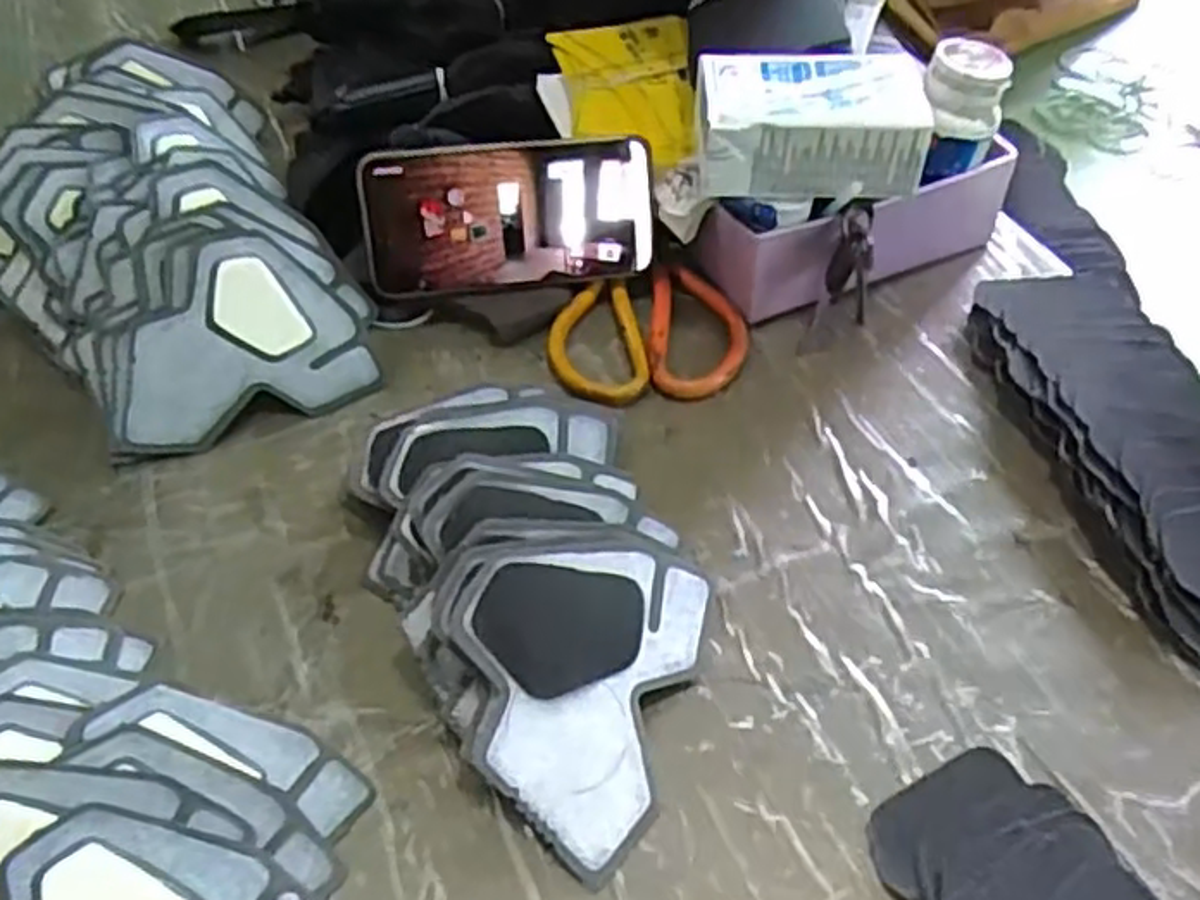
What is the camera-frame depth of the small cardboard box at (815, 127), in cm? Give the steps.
Edge pixels: (696, 129), (934, 126)
True size parallel to the image plane ~ 11.9 cm
Apparent size = sqrt((934 - 696)**2 + (129 - 126)**2) = 238 px
Focal length ~ 1030 px
Depth = focal length * true size / apparent size = 1030 * 11.9 / 238 = 51.5 cm
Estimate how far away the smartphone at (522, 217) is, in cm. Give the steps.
Edge pixels: (363, 228), (653, 204)
True size parallel to the image plane ~ 15.7 cm
Apparent size = sqrt((653 - 363)**2 + (228 - 204)**2) = 291 px
Depth = focal length * true size / apparent size = 1030 * 15.7 / 291 = 55.6 cm
